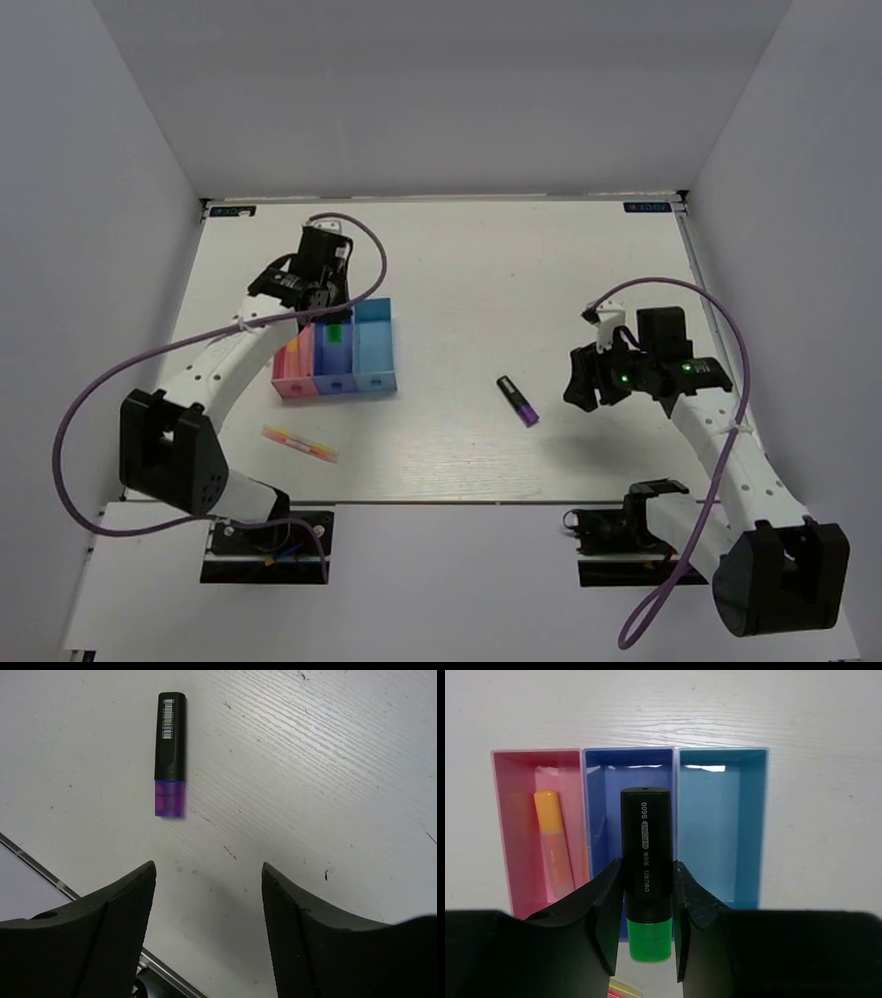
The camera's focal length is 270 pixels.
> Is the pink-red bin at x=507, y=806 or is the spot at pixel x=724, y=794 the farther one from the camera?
The spot at pixel x=724, y=794
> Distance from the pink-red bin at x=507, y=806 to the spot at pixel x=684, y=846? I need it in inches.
6.9 inches
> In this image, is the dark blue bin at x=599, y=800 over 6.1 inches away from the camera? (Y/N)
Y
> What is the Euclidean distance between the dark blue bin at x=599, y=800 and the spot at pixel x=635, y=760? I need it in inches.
2.1 inches
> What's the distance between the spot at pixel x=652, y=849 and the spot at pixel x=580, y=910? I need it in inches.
2.2 inches
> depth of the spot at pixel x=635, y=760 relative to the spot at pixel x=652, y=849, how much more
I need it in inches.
4.8 inches
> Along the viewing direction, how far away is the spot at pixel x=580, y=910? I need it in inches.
3.1 inches
